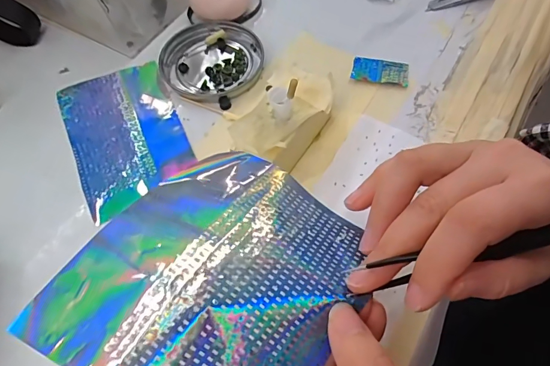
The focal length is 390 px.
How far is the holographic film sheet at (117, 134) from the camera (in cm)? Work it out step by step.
Edge pixels: (85, 80), (127, 207)
Actual span ≈ 9.7 cm
Apparent span = √((127 - 85)² + (207 - 80)²) = 134 px
Depth = focal length × actual span / apparent span = 390 × 9.7 / 134 = 28.2 cm
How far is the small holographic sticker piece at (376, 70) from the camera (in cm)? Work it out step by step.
Edge pixels: (351, 68), (408, 76)
Actual span ≈ 4.6 cm
Apparent span = √((408 - 351)² + (76 - 68)²) = 58 px
Depth = focal length × actual span / apparent span = 390 × 4.6 / 58 = 30.9 cm
